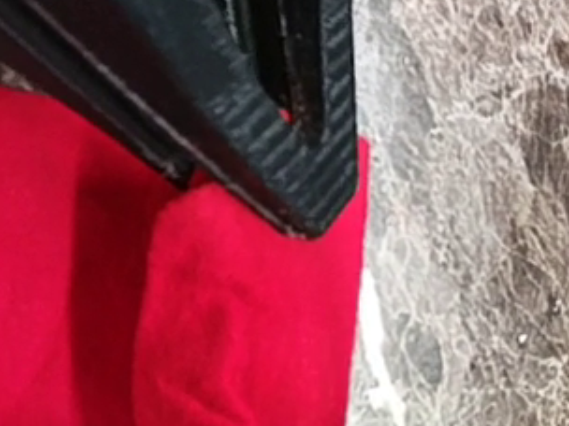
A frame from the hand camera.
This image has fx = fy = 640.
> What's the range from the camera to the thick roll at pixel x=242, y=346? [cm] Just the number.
9.2
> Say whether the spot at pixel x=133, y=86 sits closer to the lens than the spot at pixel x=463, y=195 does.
Yes
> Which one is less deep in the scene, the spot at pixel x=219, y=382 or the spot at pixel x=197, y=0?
spot at pixel x=197, y=0
